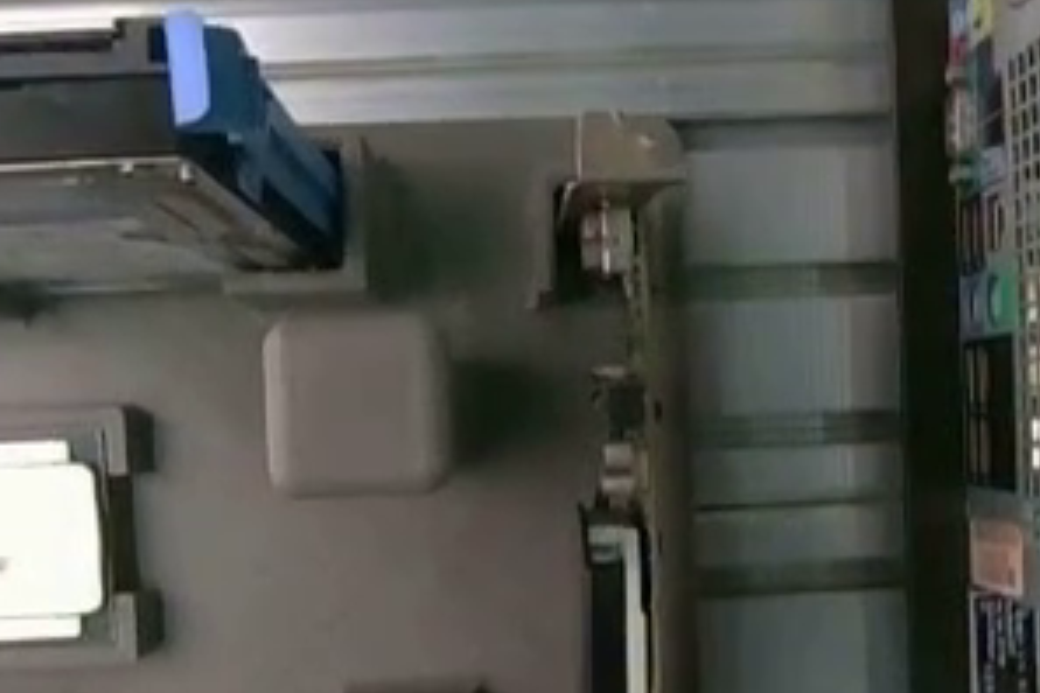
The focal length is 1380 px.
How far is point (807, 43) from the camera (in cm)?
36.5
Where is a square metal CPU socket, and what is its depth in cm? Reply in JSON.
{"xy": [29, 498], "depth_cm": 34.2}
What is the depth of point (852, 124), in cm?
36.7
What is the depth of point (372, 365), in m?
0.220
